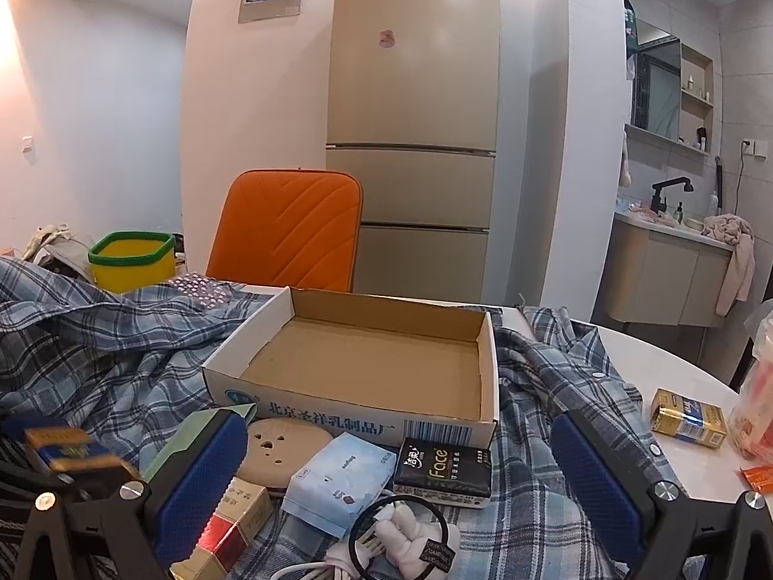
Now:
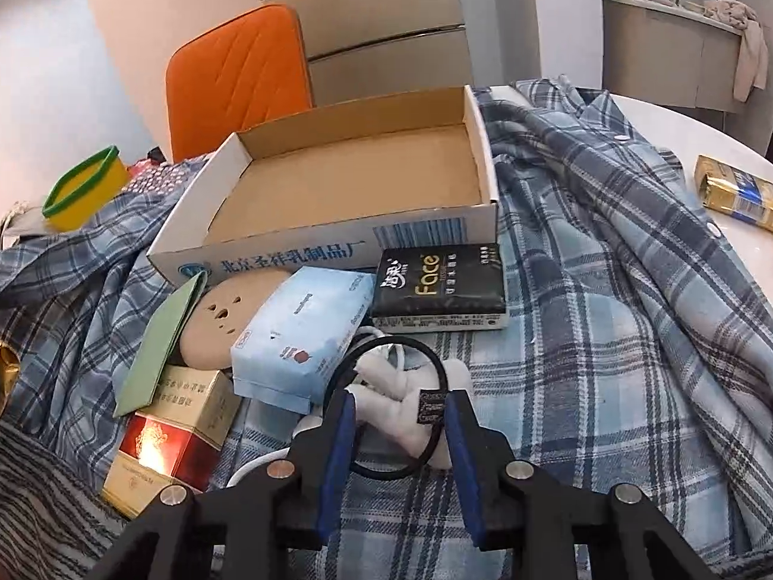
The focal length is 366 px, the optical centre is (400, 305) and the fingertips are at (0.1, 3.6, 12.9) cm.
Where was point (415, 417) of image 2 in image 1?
[419, 555]
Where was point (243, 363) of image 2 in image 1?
[299, 490]
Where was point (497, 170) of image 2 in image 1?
[499, 393]
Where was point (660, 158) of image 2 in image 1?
[624, 393]
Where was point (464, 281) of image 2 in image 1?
[464, 472]
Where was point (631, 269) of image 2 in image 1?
[582, 478]
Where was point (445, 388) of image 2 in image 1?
[444, 542]
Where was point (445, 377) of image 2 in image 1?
[447, 534]
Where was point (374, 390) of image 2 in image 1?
[399, 529]
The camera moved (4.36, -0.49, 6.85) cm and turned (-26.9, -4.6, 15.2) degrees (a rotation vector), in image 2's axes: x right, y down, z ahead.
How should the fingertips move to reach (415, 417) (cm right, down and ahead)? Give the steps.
Same point in image 1: (419, 555)
Lens distortion: too large to triangulate
Depth by eye ≈ 13.4 cm
Right of the camera = (x - centre x) · depth / focal length = (415 - 400) · 13.4 / 366 = 0.5 cm
Down from the camera = (y - centre y) · depth / focal length = (417 - 305) · 13.4 / 366 = 4.1 cm
Offset = (right, down, depth) - fingertips = (0.5, 4.1, 13.4) - (0.1, 3.6, 12.9) = (0.4, 0.5, 0.5) cm
Is that point where the fingertips would close? yes
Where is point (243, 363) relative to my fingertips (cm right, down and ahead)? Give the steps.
Same point in image 1: (299, 490)
Lens distortion: large, but it mostly cancels out here
With the camera's turn undone = (299, 490) rotated by (26.9, 4.6, -15.2) degrees = (364, 318)
Shift in x = 364 - 243 = 121 px
Pixels from centre = 364 - 400 = -36 px
Depth = (focal length · move right - pixels from centre · move ahead) / shift = (366 · 4.36 - (-36) · 6.85) / 121 = (1595.76 - (-246.6)) / 121 = 1842.36 / 121 = 15.2 cm
Right of the camera ≈ -7.1 cm
Down from the camera ≈ 2.6 cm
Offset = (right, down, depth) - fingertips = (-7.1, 2.6, 15.2) - (0.1, 3.6, 12.9) = (-7.2, -1.0, 2.3) cm
Is that point where the fingertips would close? no
